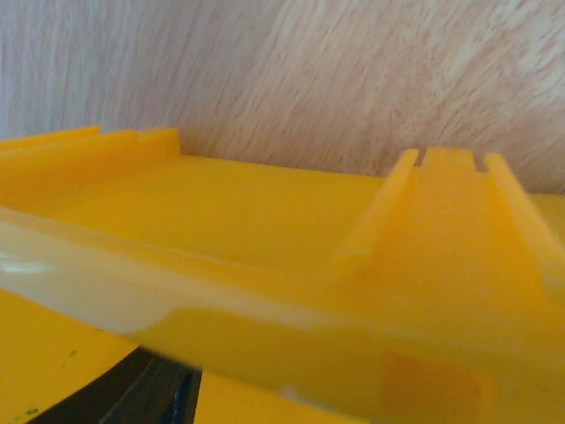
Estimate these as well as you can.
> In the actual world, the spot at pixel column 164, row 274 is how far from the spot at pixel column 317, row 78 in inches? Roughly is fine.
3
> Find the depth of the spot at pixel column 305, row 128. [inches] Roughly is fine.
4
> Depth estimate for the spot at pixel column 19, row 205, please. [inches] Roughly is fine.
3
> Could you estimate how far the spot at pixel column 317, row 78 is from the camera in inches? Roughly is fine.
4
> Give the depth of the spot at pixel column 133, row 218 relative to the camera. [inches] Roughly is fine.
3
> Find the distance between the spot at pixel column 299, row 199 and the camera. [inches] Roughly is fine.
3
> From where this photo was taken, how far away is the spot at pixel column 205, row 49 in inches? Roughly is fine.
4
